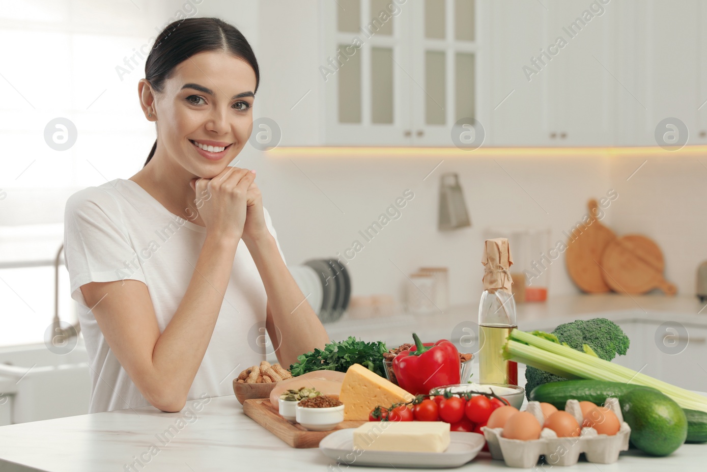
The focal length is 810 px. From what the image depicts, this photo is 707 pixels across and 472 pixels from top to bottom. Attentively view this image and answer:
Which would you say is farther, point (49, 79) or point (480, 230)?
point (480, 230)

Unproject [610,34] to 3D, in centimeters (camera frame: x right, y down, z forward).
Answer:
(127, -99, 399)

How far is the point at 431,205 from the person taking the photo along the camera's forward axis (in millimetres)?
3936

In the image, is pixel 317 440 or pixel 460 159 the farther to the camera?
pixel 460 159

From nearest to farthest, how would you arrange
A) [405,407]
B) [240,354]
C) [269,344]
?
[405,407] < [240,354] < [269,344]

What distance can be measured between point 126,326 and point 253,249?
0.39 meters

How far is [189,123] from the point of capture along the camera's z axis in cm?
168

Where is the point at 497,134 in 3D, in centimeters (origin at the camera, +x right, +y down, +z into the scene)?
(66, -46, 368)

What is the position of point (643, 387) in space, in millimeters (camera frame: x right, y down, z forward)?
(419, 218, 1164)

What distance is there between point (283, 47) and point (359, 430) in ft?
7.87

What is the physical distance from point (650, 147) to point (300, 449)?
3470 mm

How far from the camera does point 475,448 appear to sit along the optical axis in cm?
107

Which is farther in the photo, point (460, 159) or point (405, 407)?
point (460, 159)

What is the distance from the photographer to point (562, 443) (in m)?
1.05

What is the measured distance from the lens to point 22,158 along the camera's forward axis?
2863 mm

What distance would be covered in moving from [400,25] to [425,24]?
0.14 m

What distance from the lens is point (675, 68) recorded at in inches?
149

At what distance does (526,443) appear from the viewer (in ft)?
3.39

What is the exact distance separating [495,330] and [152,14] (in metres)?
2.30

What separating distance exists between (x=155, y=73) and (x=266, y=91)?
1475 mm

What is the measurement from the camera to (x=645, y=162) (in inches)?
171

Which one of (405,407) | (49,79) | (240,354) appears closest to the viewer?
(405,407)

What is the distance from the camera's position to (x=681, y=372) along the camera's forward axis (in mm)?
3549
